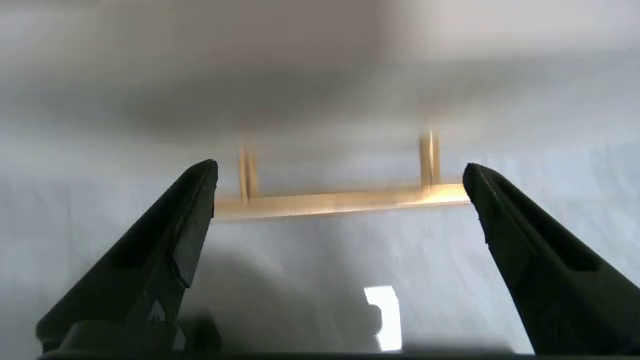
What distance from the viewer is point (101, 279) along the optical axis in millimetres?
67

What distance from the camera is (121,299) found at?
0.203 feet

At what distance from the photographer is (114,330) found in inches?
2.27

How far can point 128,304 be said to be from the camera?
2.42 inches

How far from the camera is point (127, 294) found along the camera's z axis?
2.49 inches

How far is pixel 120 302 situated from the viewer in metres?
0.06

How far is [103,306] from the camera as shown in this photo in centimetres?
6.0

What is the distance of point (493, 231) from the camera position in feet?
0.35
